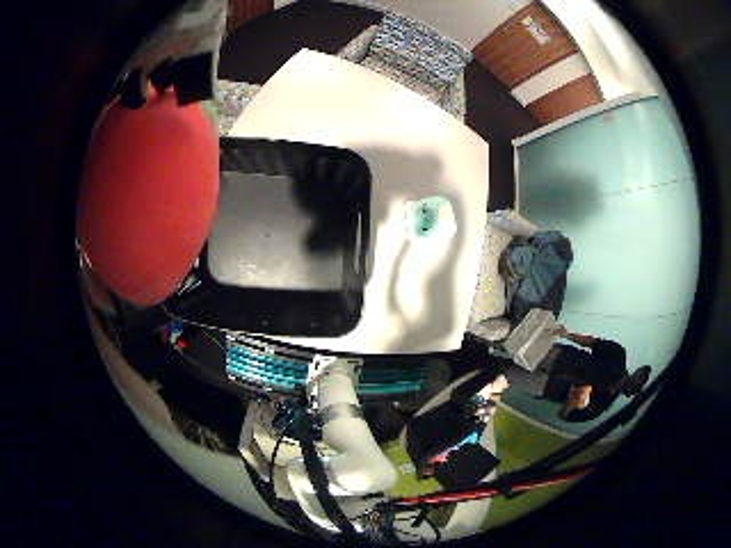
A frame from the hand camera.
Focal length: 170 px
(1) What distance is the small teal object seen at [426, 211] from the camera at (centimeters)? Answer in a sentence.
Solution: The range from the camera to the small teal object seen at [426, 211] is 37.2 cm.
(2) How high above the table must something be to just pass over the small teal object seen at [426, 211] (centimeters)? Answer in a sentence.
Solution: The top of the small teal object seen at [426, 211] is 8.3 cm above the table.
